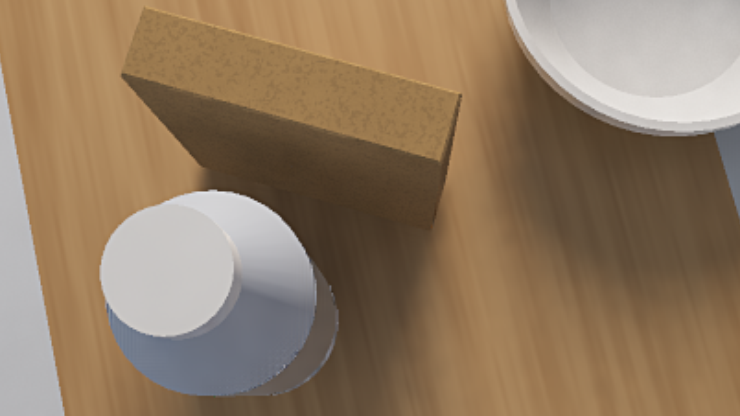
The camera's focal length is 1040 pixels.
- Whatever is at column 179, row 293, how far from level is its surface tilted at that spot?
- roughly 0 degrees
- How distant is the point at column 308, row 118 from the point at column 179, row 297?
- roughly 3 in
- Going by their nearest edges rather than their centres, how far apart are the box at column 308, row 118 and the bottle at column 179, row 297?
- roughly 1 in
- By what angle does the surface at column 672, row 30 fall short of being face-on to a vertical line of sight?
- roughly 0 degrees
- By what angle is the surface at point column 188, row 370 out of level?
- roughly 65 degrees
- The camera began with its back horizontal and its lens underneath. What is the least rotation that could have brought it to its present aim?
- roughly 10 degrees
